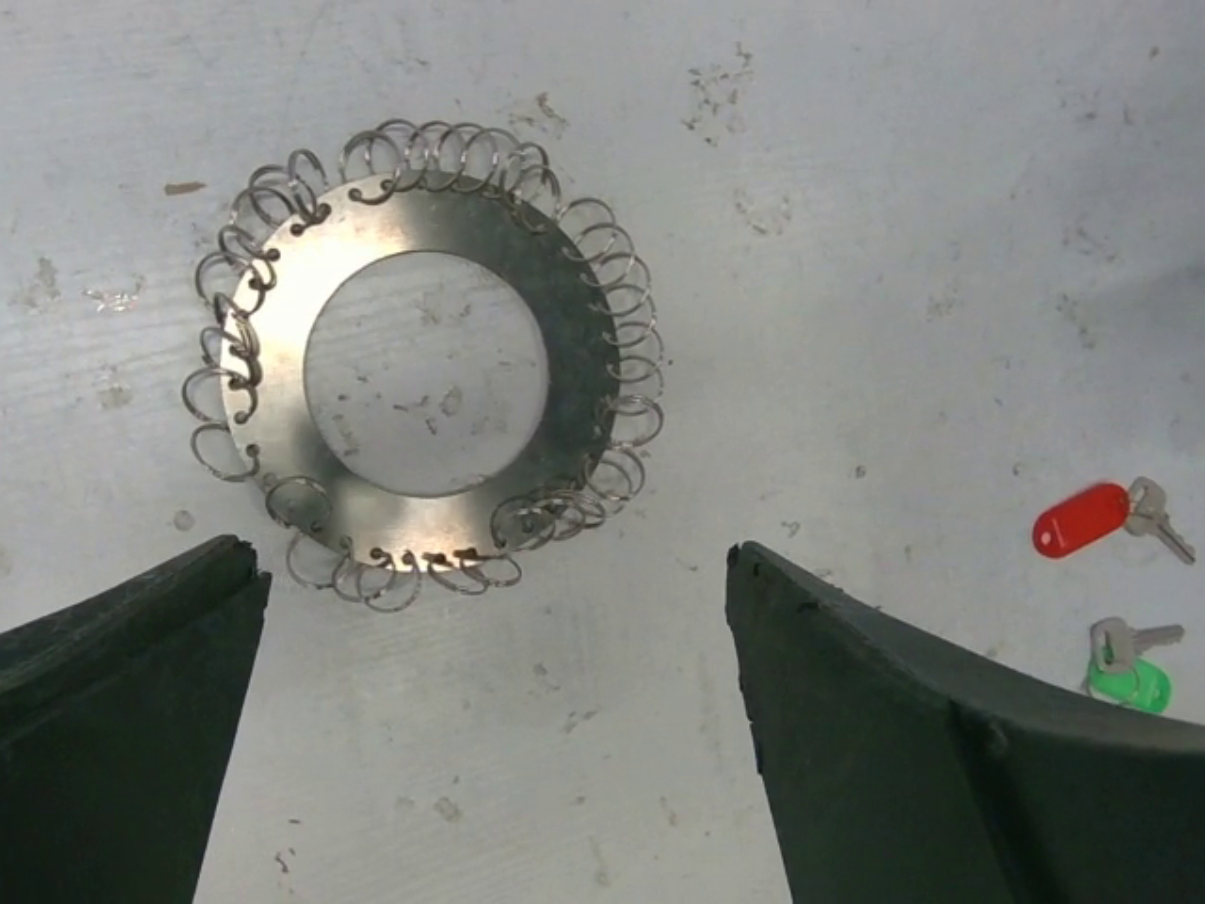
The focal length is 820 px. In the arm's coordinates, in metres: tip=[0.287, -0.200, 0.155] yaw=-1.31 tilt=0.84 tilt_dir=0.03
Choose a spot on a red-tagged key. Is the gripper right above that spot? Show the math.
Red-tagged key: at (1089, 516)
Spot straight below the gripper: (407, 478)
Gap right in the picture ≈ 0.298 m
Gap up in the picture ≈ -0.021 m
Picture right, in the arm's axes = (cos(yaw), sin(yaw)) = (cos(-1.31), sin(-1.31)) = (0.258, -0.966)
Picture up, in the arm's axes = (-sin(yaw), cos(yaw)) = (0.966, 0.258)
Move = gap right × picture right + gap up × picture up = 0.298 × (0.258, -0.966) + (-0.021) × (0.966, 0.258) = (0.057, -0.293) m
New position = tip + move = (0.287, -0.200) + (0.057, -0.293) = (0.344, -0.493) m
Length of the move = √(0.057² + (-0.293)²) = 0.298 m
Lined up (within 0.02 m)? 0.298 ≥ 0.02, so no
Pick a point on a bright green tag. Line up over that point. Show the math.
Bright green tag: at (1140, 688)
Spot straight below the gripper: (407, 478)
Gap right in the picture ≈ 0.334 m
Gap up in the picture ≈ -0.103 m
Picture right, in the arm's axes = (cos(yaw), sin(yaw)) = (cos(-1.31), sin(-1.31)) = (0.258, -0.966)
Picture up, in the arm's axes = (-sin(yaw), cos(yaw)) = (0.966, 0.258)
Move = gap right × picture right + gap up × picture up = 0.334 × (0.258, -0.966) + (-0.103) × (0.966, 0.258) = (-0.013, -0.349) m
New position = tip + move = (0.287, -0.200) + (-0.013, -0.349) = (0.274, -0.549) m
Length of the move = √((-0.013)² + (-0.349)²) = 0.349 m
Lined up before moving (within 0.02 m)? 0.349 ≥ 0.02, so no
